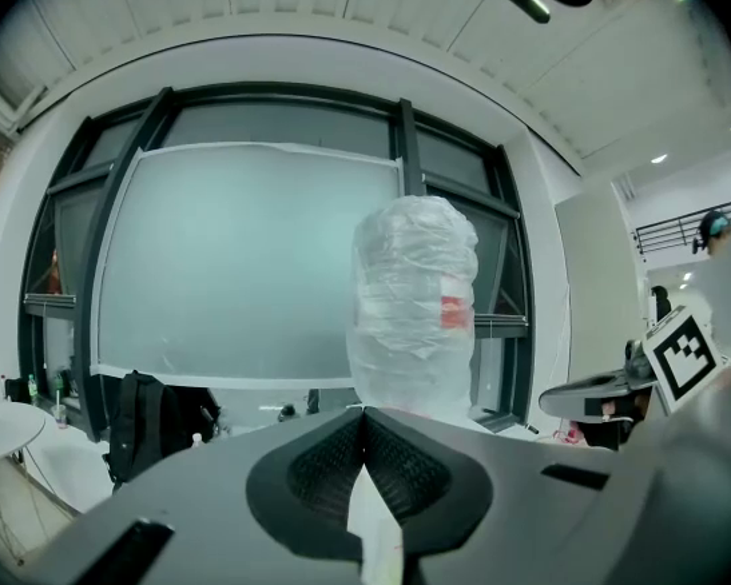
A string stretched from the point at (527, 172) to the point at (440, 258) would measure 166.2 cm.
Measured point to point, the point at (226, 150) and the point at (185, 199) are 36.3 cm apart.
Comparing how far the point at (527, 172) and the point at (440, 258) are from the camera, the farther is the point at (527, 172).
The point at (255, 202) is at a depth of 87.1 cm.
The real-world distance between the point at (190, 225) and the point at (255, 202) is approximately 34.4 cm.
The depth of the point at (185, 199) is 76.8 cm.
The point at (263, 127) sits 98.9 cm from the camera.
